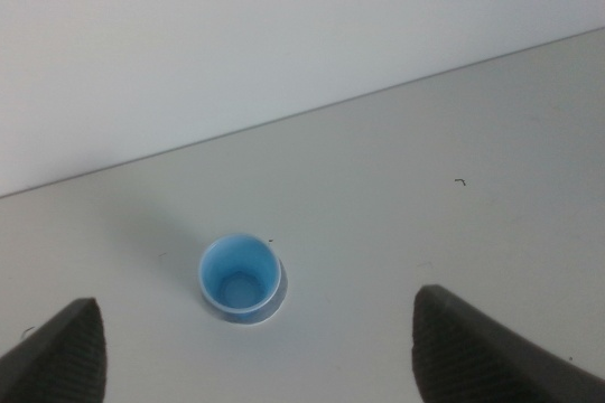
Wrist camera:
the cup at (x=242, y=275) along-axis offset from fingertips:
14 in
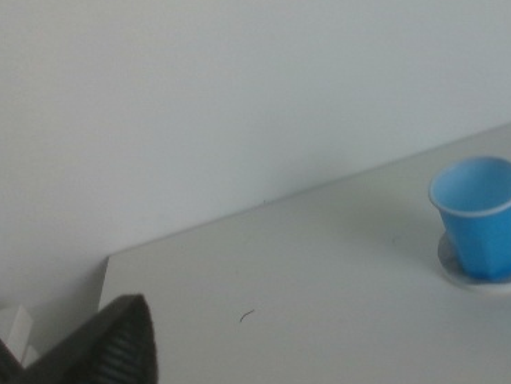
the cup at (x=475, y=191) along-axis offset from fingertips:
15 in
